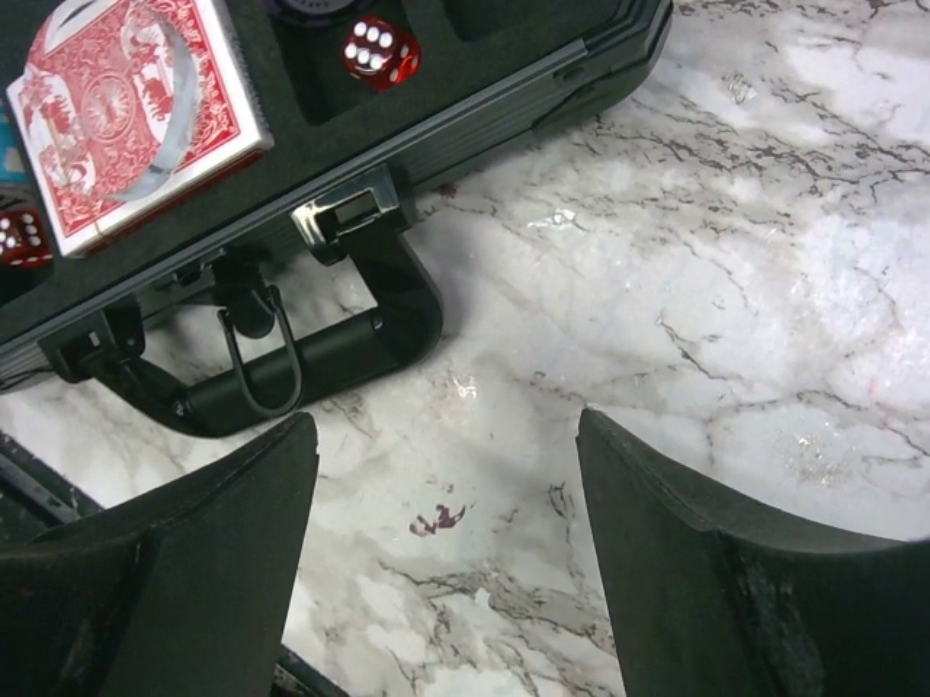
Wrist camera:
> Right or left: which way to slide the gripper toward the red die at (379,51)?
left
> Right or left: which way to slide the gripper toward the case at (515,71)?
right
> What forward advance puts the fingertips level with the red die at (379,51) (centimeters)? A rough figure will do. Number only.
10
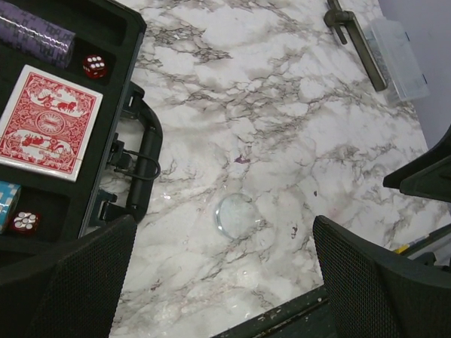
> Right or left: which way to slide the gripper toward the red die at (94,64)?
left
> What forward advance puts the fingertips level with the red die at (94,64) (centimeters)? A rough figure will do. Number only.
20
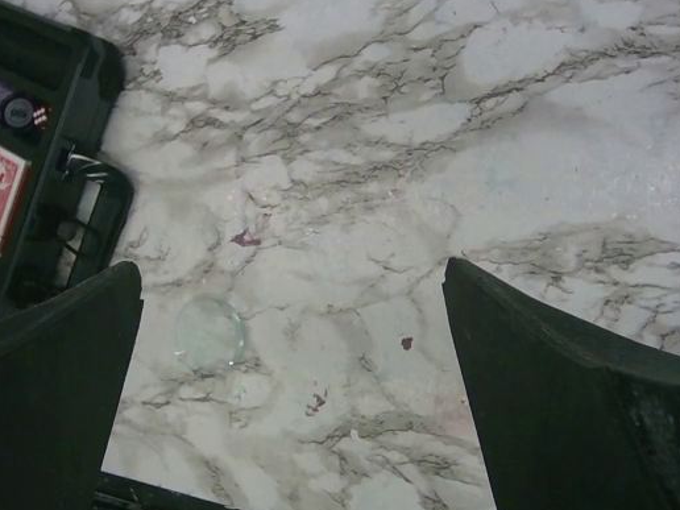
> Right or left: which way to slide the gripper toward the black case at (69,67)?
left
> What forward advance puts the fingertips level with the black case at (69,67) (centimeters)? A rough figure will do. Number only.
29
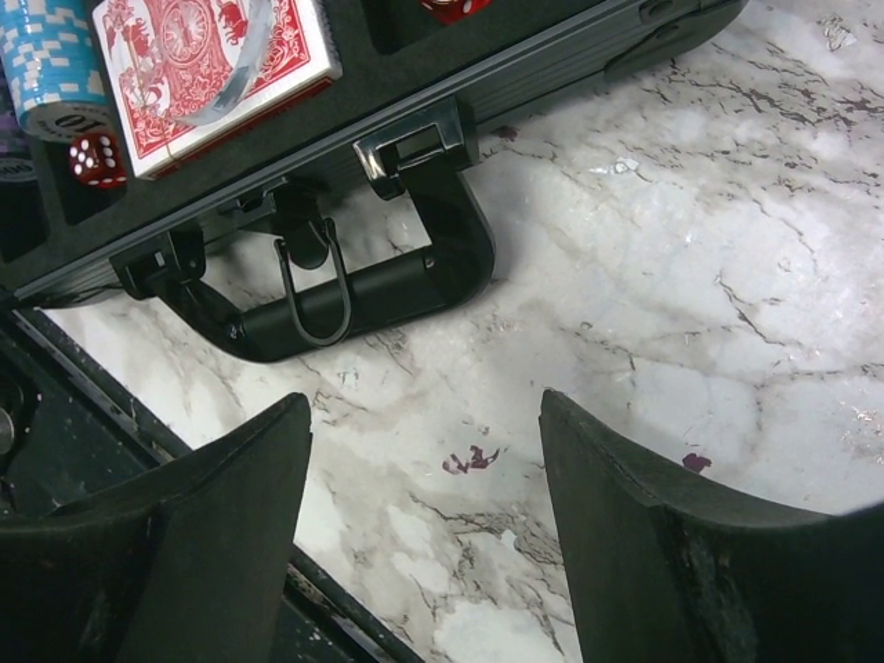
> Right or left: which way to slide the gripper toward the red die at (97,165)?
left
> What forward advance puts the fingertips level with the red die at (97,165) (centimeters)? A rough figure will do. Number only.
12
